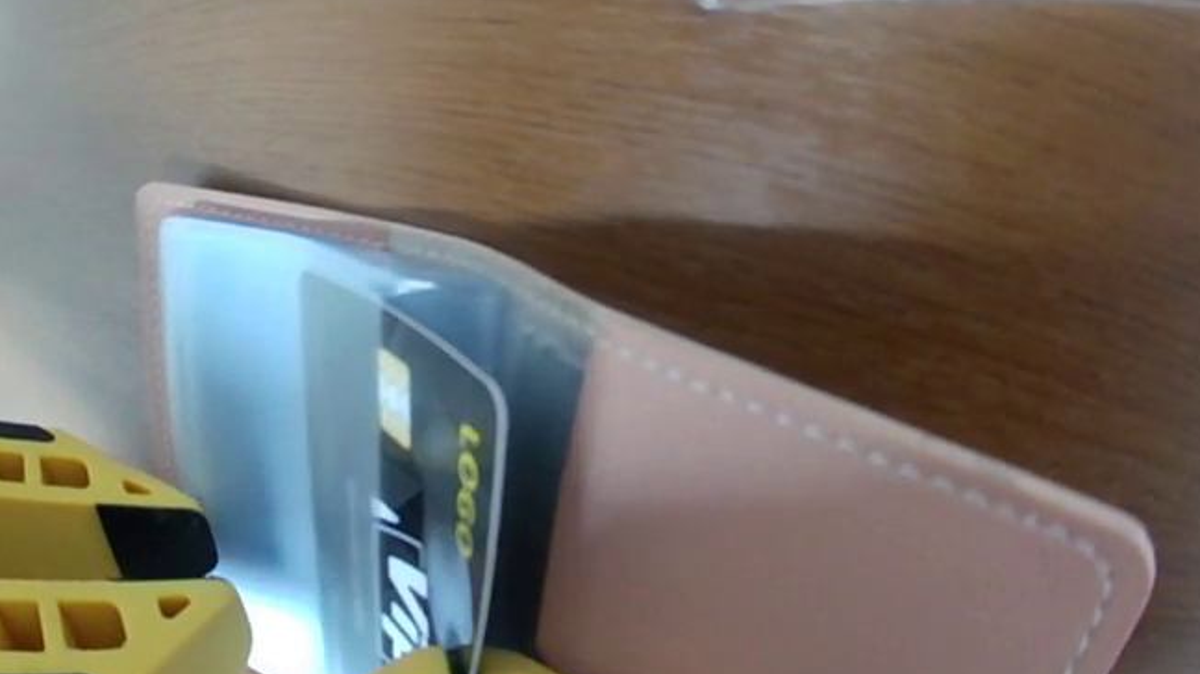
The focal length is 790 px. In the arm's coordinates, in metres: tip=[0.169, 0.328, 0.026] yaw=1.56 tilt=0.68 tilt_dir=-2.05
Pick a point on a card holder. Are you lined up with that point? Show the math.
Card holder: pixel (808, 584)
Spot straight below the gripper: (573, 602)
Offset right in the image ≈ 0.036 m
Offset up in the image ≈ 0.027 m
Image right, in the arm's axes = (cos(yaw), sin(yaw)) = (cos(1.56), sin(1.56)) = (0.011, 1.000)
Image up, in the arm's axes = (-sin(yaw), cos(yaw)) = (-1.000, 0.011)
Move = offset right × image right + offset up × image up = 0.036 × (0.011, 1.000) + 0.027 × (-1.000, 0.011) = (-0.027, 0.036) m
Goal = tip + move = (0.169, 0.328) + (-0.027, 0.036) = (0.142, 0.364) m
Length of the move = √((-0.027)² + 0.036²) = 0.045 m
Lined up (within 0.02 m)? 0.045 ≥ 0.02, so no
